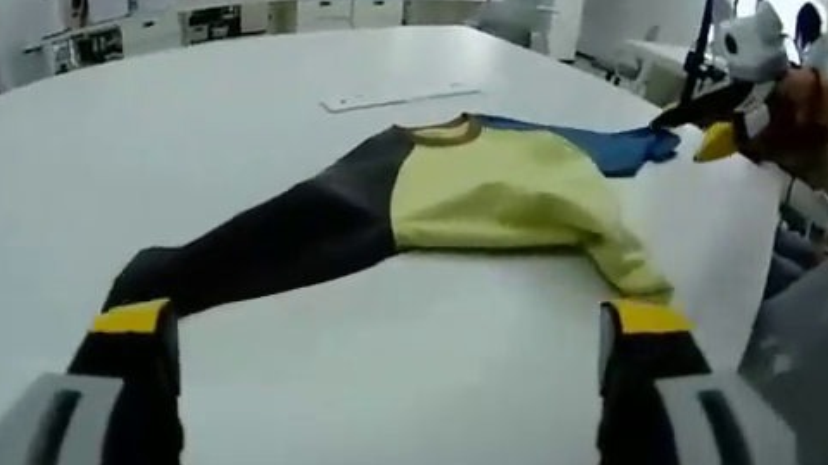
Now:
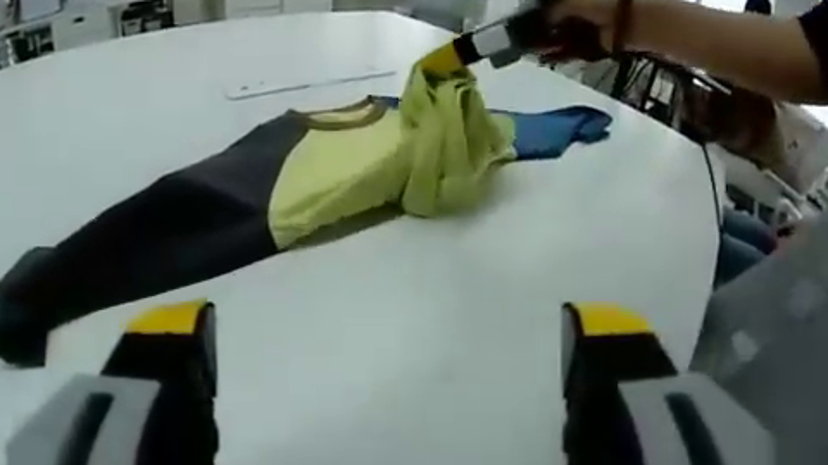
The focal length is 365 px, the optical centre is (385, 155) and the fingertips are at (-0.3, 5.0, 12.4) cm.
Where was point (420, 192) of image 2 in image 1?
[521, 206]
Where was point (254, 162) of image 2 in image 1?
[369, 174]
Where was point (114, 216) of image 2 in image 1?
[246, 220]
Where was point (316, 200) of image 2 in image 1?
[431, 210]
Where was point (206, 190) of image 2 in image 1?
[334, 198]
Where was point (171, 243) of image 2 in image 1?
[300, 247]
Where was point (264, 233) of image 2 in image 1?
[387, 239]
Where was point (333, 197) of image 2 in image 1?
[447, 207]
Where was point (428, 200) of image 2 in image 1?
[529, 214]
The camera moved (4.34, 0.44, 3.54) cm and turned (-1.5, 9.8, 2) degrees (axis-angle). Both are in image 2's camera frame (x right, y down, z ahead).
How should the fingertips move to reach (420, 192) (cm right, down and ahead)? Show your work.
Match in image 1: (521, 206)
Lens distortion: too large to triangulate
Estimated depth: about 29.8 cm
Right of the camera = (x - centre x) * depth / focal length = (420 - 385) * 29.8 / 365 = 2.9 cm
Down from the camera = (y - centre y) * depth / focal length = (192 - 155) * 29.8 / 365 = 3.0 cm
From the fingertips = (right, down, depth) - fingertips = (2.9, 3.0, 29.8) - (-0.3, 5.0, 12.4) = (3.2, -2.0, 17.4) cm
Would the fingertips close on that exact spot? no
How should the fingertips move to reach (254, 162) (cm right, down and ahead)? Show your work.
Match in image 1: (369, 174)
Lens distortion: too large to triangulate
Estimated depth: about 33.4 cm
Right of the camera: about -12.5 cm
Down from the camera: about 0.7 cm
From the fingertips = (right, down, depth) - fingertips = (-12.5, 0.7, 33.4) - (-0.3, 5.0, 12.4) = (-12.2, -4.3, 21.0) cm
Would the fingertips close on that exact spot? no
